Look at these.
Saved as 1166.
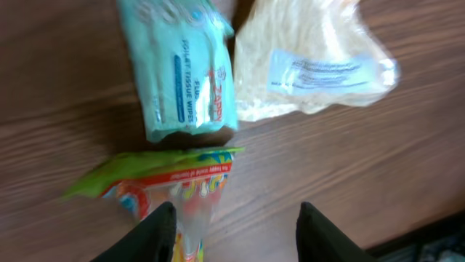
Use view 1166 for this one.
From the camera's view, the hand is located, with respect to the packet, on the right.
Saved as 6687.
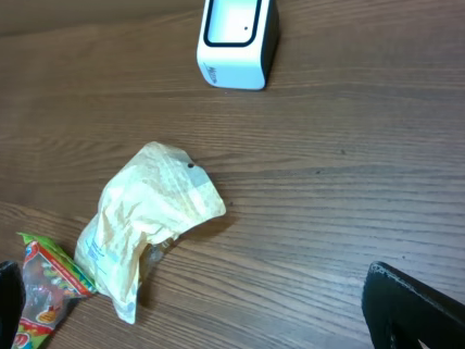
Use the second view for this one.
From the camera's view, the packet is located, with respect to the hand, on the left.
